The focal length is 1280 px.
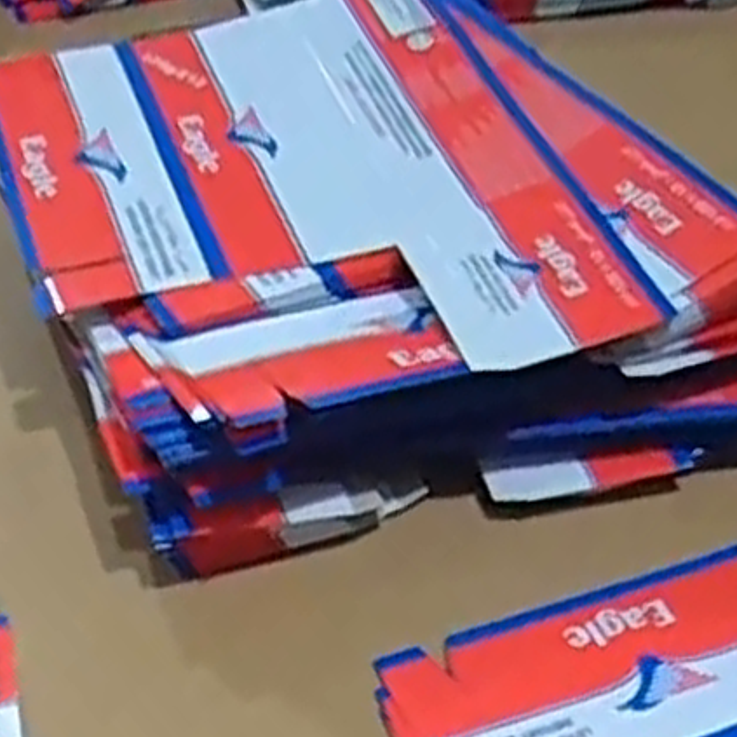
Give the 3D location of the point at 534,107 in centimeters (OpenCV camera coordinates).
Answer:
(9.5, -15.1, 75.0)

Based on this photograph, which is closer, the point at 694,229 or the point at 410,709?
the point at 410,709

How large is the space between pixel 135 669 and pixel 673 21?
791 millimetres

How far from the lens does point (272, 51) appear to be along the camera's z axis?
0.805m

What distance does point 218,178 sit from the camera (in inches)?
28.37

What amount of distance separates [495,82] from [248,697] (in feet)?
1.300

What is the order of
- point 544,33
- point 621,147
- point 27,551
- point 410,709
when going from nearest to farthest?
point 410,709 < point 27,551 < point 621,147 < point 544,33

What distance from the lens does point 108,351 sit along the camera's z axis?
0.631m

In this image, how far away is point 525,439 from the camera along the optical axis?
65.3 centimetres

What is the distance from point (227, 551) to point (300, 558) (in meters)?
0.036

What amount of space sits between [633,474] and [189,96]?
1.141ft

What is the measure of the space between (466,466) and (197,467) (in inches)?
5.88

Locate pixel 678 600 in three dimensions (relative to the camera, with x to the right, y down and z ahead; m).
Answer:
(0.147, 0.110, 0.608)

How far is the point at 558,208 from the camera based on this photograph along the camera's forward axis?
687 millimetres

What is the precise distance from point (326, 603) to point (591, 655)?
0.412ft

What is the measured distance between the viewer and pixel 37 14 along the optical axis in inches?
41.43

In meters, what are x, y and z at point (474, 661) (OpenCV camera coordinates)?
(0.048, 0.134, 0.579)

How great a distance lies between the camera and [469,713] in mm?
563

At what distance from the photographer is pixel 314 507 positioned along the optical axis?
614 millimetres

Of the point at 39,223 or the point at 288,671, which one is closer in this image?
the point at 288,671

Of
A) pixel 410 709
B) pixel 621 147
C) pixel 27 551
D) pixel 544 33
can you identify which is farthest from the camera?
pixel 544 33

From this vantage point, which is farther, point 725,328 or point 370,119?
point 370,119

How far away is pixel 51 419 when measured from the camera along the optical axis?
0.693 metres
